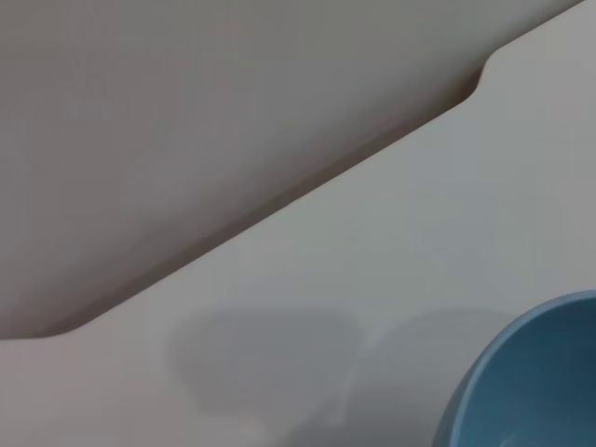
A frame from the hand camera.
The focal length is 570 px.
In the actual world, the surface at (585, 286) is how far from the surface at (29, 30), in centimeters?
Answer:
I'd say 30.3 cm.
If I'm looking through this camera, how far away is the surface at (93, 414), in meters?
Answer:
Approximately 0.291 m.
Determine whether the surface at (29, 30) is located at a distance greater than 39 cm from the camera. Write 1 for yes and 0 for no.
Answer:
0
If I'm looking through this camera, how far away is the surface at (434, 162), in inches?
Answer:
Approximately 14.7 in.
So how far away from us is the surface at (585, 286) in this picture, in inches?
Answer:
I'd say 12.5 in.
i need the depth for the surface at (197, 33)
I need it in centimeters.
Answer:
Estimated at 27.3 cm.
